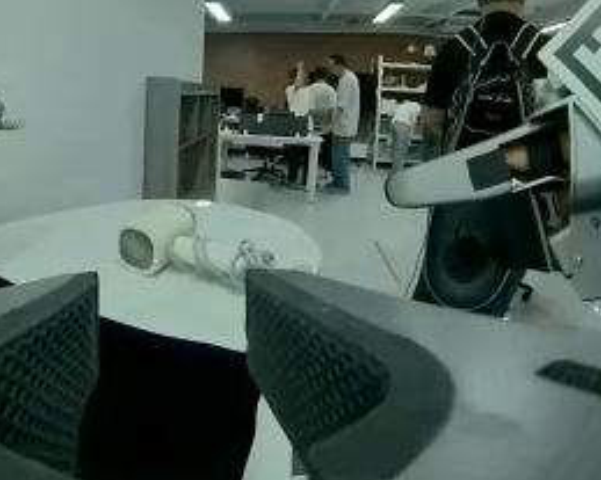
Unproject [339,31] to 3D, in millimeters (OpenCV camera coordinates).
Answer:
(728, -2859, 4548)

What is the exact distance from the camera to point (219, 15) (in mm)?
3918

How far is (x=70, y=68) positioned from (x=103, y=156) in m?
0.322

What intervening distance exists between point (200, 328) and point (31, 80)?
0.594 m

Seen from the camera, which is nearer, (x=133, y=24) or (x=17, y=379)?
(x=17, y=379)

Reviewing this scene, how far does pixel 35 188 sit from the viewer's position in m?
0.618

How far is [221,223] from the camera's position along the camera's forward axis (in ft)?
2.212

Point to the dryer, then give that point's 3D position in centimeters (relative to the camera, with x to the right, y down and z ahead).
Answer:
(156, 244), at (-17.7, 1.3, 43.2)

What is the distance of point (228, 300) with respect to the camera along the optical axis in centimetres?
44.1

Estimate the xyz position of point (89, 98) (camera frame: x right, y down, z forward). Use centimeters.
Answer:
(-54.7, -35.0, 75.6)

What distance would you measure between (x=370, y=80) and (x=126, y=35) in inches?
178.20

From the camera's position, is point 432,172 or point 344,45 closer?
point 432,172

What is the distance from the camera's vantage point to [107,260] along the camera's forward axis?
1.520ft

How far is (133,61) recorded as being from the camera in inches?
38.69

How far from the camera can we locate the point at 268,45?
4.423m

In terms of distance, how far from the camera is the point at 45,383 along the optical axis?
74 millimetres

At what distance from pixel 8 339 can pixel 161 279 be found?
0.412 metres

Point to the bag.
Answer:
[170, 457]

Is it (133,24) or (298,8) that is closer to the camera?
(133,24)
